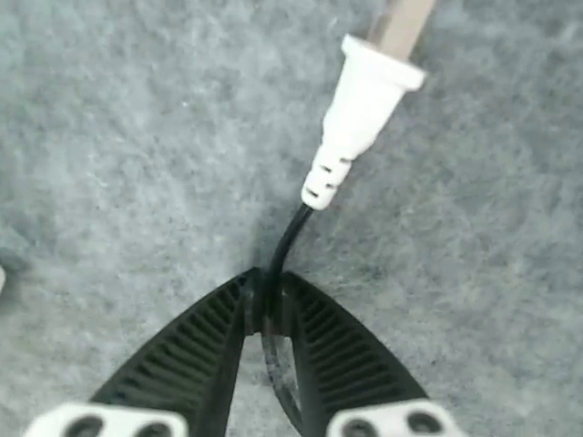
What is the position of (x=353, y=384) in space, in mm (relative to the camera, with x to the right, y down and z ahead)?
(11, 35, 86)

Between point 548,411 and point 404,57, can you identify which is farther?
point 548,411

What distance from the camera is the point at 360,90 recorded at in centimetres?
8.6

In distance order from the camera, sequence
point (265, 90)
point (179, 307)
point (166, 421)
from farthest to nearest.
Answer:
1. point (179, 307)
2. point (265, 90)
3. point (166, 421)

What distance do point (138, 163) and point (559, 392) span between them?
14.8 centimetres

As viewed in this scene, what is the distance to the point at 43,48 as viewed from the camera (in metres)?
0.096

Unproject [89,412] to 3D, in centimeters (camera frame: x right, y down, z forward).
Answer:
(-3.7, 3.4, 7.2)

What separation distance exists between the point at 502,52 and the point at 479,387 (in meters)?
0.101

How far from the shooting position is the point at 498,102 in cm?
10.3

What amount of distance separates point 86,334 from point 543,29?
148mm

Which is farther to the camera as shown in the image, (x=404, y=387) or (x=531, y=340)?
(x=531, y=340)

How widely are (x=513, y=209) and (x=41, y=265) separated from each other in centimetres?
13.2

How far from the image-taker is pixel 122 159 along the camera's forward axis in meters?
0.106

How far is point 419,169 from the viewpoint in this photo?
0.109m

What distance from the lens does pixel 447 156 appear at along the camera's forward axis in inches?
4.23

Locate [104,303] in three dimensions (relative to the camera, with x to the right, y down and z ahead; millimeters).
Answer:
(-58, 25, 120)

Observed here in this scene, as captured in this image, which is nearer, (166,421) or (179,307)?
(166,421)

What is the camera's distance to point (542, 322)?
125 millimetres

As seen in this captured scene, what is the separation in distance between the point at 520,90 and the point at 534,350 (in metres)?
0.080

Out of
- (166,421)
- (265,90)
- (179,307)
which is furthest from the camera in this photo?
(179,307)

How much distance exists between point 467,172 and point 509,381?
2.86 inches

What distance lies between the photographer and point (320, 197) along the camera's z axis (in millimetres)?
103

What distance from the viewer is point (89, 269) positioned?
116mm
